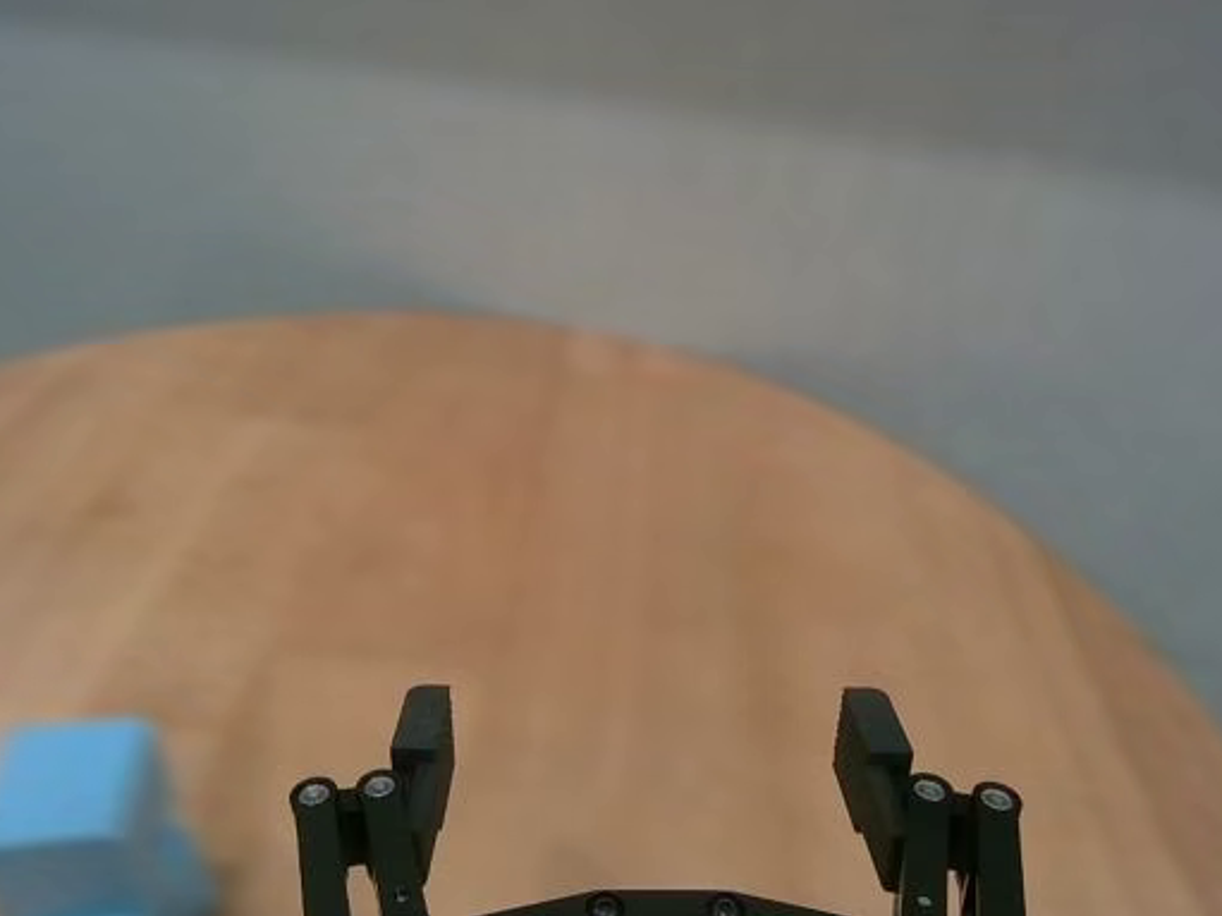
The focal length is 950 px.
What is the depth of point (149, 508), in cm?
36.8
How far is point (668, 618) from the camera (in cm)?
32.7
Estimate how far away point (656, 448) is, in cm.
41.1
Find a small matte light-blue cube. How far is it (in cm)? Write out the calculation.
Pixel: (70, 811)
Edge pixels: (55, 723), (73, 913)
Apparent size = sqrt((73 - 55)^2 + (913 - 723)^2) = 191 px
True size: about 4.0 cm
Depth = focal length * true size / apparent size = 950 * 4.0 / 191 = 19.9 cm
